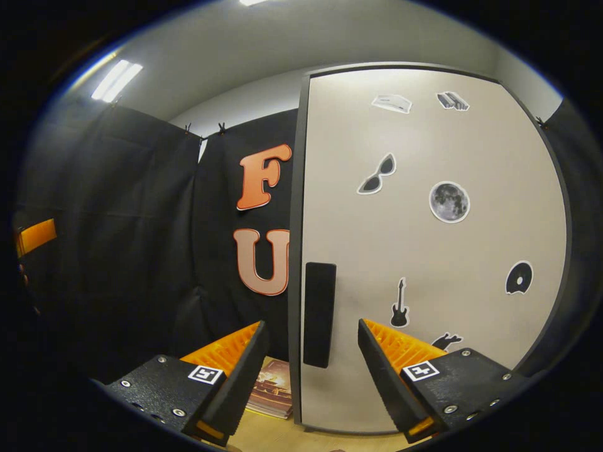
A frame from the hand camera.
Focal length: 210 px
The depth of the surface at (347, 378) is 18 cm.
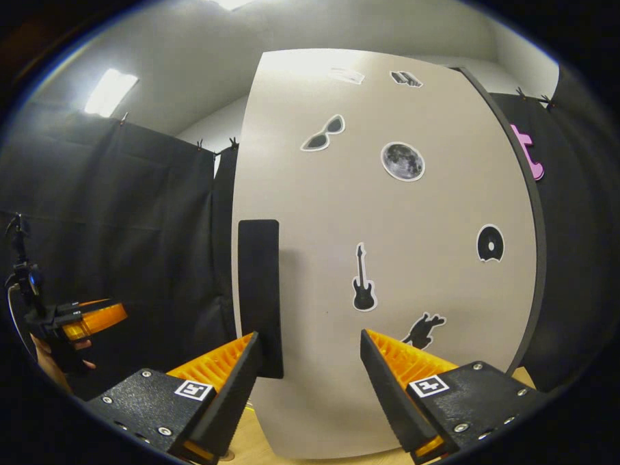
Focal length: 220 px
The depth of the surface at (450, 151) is 19 cm.
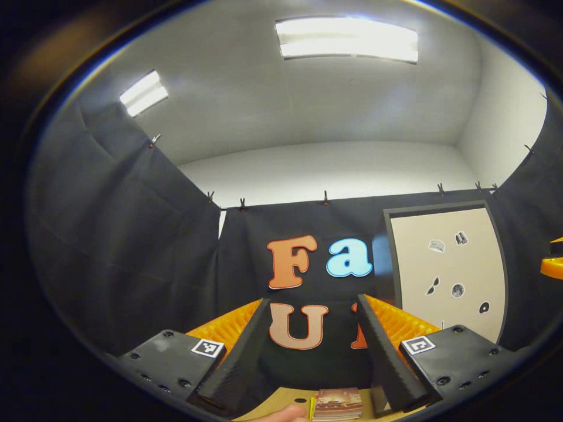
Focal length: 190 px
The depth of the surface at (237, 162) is 244 cm.
